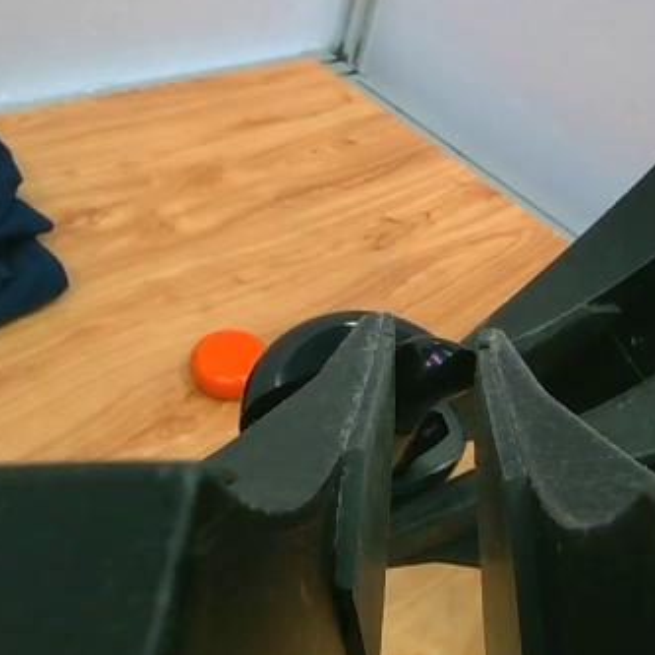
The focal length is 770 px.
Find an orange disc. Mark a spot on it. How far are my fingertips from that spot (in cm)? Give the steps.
Where the fingertips would meet: at (435, 342), depth ≈ 14.9 cm
Orange disc: at (223, 358), depth ≈ 47.4 cm
Forward = object depth - fingertip depth = 47.4 - 14.9 = 32.5 cm
Right of the fingertips ≈ -13.2 cm
Down from the fingertips ≈ 5.1 cm
Straight-line distance = √(forward² + right² + down²) = √(32.5² + (-13.2)² + 5.1²) = 35.4 cm
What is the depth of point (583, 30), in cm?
76.4
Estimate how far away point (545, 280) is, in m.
0.202
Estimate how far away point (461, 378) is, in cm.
14.6
